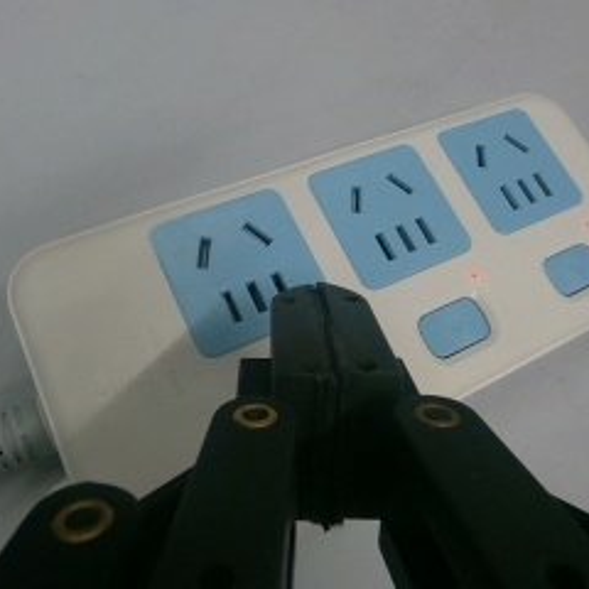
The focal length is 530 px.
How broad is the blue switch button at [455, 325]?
1.1 cm
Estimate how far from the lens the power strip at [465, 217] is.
14.1 cm
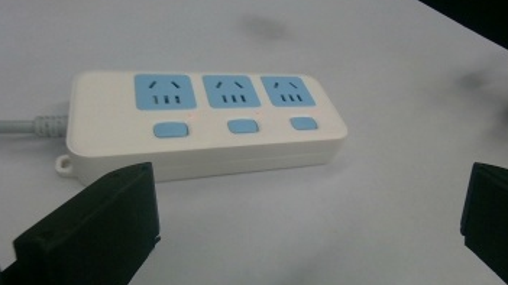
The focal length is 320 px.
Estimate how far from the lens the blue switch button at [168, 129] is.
17.5 cm
